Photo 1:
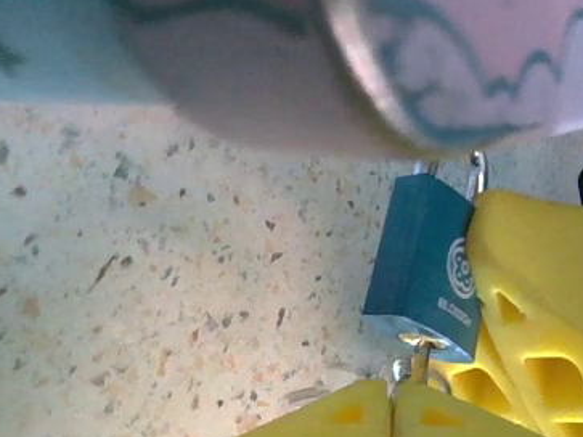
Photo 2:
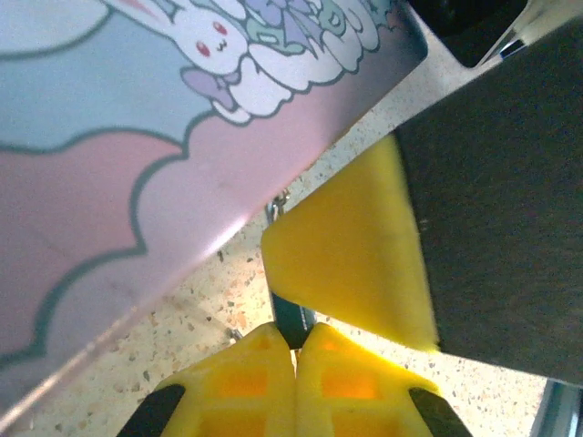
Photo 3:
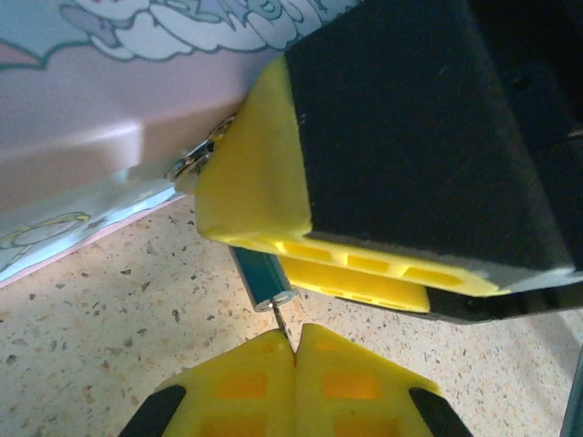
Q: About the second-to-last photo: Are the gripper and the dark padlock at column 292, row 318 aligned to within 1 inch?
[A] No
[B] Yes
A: B
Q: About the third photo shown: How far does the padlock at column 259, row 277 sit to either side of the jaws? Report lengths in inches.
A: 0.4 inches to the left.
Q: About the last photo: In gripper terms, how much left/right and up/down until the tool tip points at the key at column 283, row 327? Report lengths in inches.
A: 0.1 inches to the left / 0.3 inches up.
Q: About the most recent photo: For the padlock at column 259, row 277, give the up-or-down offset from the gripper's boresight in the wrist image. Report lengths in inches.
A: 0.6 inches up.
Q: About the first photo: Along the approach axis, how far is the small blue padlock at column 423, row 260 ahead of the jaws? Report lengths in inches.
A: 0.8 inches.
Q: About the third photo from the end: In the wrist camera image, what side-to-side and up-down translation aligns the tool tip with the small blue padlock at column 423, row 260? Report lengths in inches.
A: 0.2 inches to the right / 0.6 inches up.
